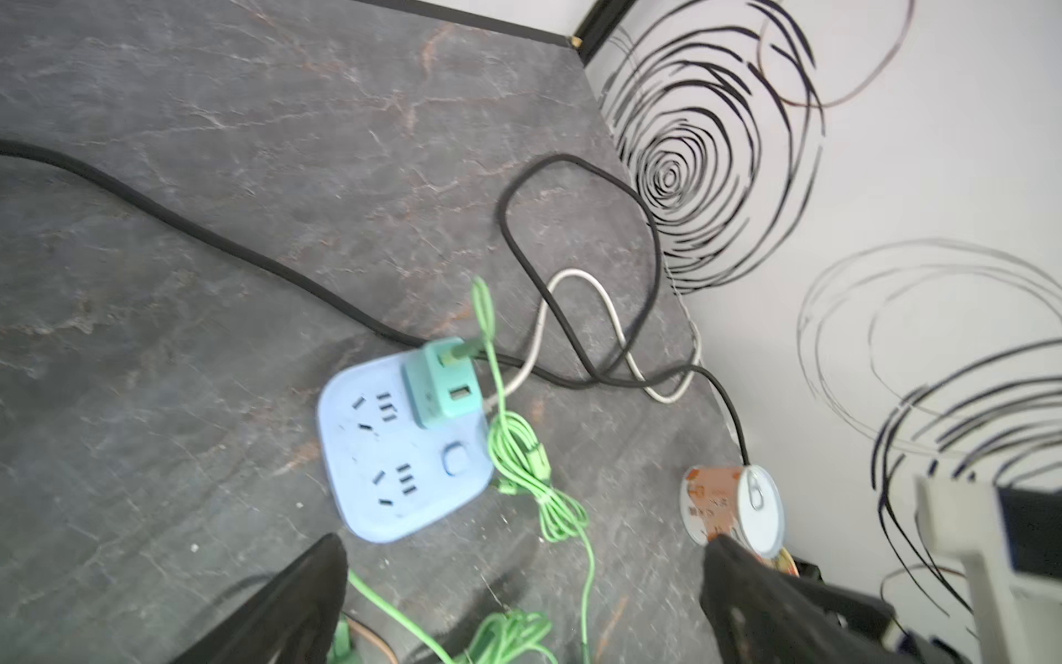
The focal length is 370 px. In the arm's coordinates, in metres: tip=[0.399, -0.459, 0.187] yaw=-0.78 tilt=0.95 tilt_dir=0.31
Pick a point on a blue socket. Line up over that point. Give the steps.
Blue socket: pixel (390, 482)
Going straight down, the gripper lands at: (386, 506)
Error right in the image ≈ 0.000 m
Error up in the image ≈ 0.011 m
Image right, in the arm's axes = (cos(yaw), sin(yaw)) = (cos(-0.78), sin(-0.78)) = (0.711, -0.703)
Image up, in the arm's axes = (-sin(yaw), cos(yaw)) = (0.703, 0.711)
Move = error right × image right + error up × image up = 0.000 × (0.711, -0.703) + 0.011 × (0.703, 0.711) = (0.008, 0.008) m
Goal = tip + move = (0.399, -0.459) + (0.008, 0.008) = (0.407, -0.451) m
Length of the move = √(0.008² + 0.008²) = 0.011 m
Lined up before the move (within 0.02 m)? 0.011 < 0.02, so yes
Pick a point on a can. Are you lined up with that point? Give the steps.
Can: pixel (730, 512)
Going straight down, the gripper lands at: (386, 506)
Error right in the image ≈ 0.298 m
Error up in the image ≈ -0.015 m
Image right, in the arm's axes = (cos(yaw), sin(yaw)) = (cos(-0.78), sin(-0.78)) = (0.711, -0.703)
Image up, in the arm's axes = (-sin(yaw), cos(yaw)) = (0.703, 0.711)
Move = error right × image right + error up × image up = 0.298 × (0.711, -0.703) + (-0.015) × (0.703, 0.711) = (0.201, -0.220) m
Goal = tip + move = (0.399, -0.459) + (0.201, -0.220) = (0.600, -0.679) m
Length of the move = √(0.201² + (-0.220)²) = 0.298 m
Lined up (within 0.02 m)? 0.298 ≥ 0.02, so no
